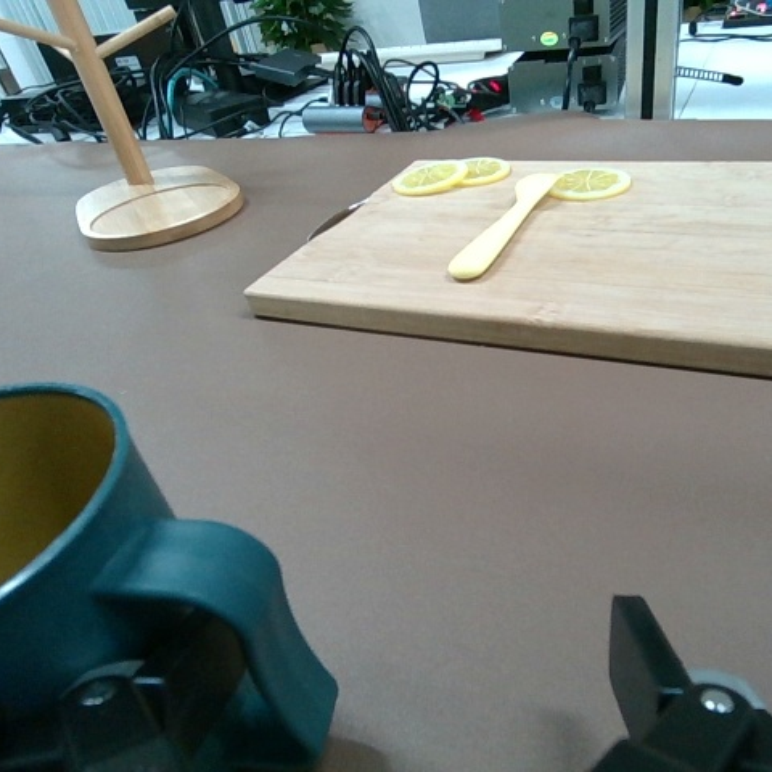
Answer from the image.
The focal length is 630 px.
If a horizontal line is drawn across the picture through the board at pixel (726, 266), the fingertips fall below it.
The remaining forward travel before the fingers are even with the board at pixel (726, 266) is 170 mm.
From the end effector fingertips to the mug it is 90 mm.
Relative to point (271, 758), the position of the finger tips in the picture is higher.
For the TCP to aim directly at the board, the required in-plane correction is 144 mm to the right and 114 mm up.
